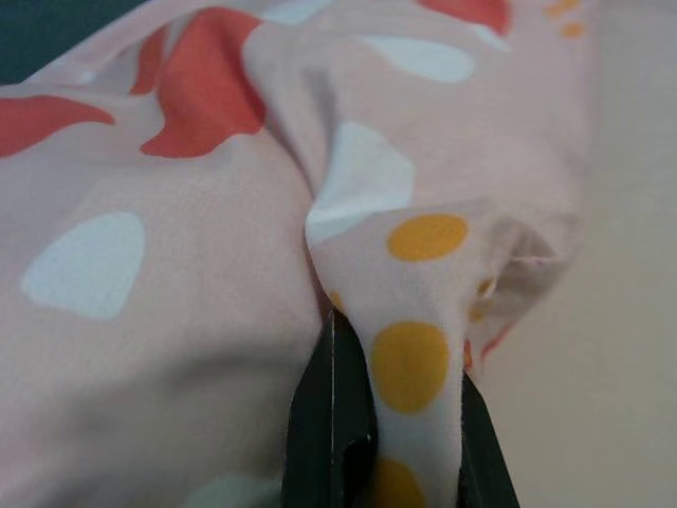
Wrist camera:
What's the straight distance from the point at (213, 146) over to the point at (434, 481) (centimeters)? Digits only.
9.7
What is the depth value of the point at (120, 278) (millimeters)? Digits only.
89
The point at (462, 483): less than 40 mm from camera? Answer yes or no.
No
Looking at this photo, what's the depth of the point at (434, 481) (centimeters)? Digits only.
6.3
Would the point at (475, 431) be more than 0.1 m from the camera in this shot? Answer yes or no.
No
